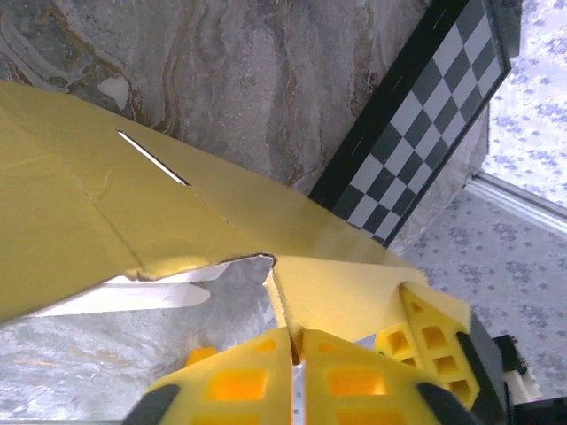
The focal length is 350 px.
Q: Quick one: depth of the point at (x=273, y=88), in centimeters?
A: ~31.3 centimeters
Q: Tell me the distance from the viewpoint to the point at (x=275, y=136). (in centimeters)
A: ~34.3 centimeters
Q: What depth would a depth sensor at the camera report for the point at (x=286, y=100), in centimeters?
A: ~32.9 centimeters
